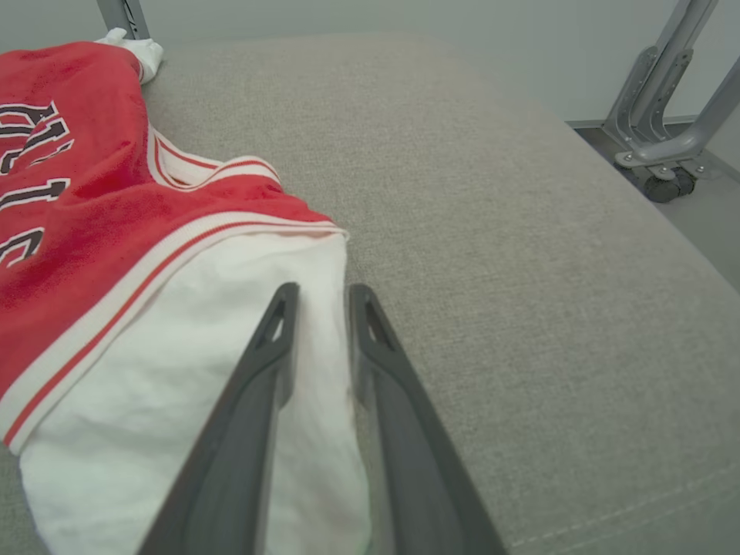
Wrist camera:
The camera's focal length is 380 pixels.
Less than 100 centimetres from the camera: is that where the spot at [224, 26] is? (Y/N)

Y.

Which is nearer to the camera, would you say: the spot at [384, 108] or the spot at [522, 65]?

The spot at [384, 108].

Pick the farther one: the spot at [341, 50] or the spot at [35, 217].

The spot at [341, 50].

